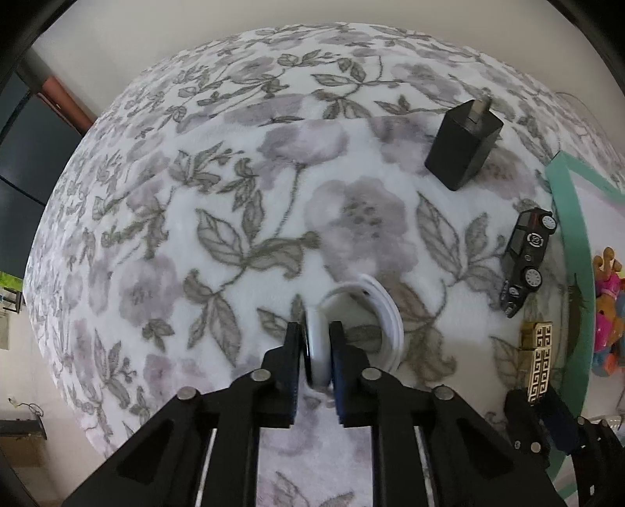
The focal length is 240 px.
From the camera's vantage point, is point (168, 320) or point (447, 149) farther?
point (168, 320)

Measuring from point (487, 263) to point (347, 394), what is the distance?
11.9cm

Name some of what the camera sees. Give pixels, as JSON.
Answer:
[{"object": "white band", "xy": [385, 312]}, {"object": "gold bar", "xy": [539, 359]}]

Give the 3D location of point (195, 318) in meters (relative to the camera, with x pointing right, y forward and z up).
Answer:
(-0.075, 0.141, -0.032)

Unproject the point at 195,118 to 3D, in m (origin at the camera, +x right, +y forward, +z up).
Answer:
(-0.126, 0.202, 0.163)

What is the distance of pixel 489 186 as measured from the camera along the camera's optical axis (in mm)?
131

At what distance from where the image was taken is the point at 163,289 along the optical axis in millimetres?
151

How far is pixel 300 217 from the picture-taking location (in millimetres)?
147

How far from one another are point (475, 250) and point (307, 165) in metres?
0.125

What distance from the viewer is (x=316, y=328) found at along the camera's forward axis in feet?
0.315

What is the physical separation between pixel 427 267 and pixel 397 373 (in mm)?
61

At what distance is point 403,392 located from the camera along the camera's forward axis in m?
0.064

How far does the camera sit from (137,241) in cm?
16.8

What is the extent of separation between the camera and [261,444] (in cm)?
11.3

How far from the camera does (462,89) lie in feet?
0.517

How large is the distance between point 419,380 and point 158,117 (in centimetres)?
39.4

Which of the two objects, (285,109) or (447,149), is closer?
(447,149)

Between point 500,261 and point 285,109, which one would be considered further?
point 285,109
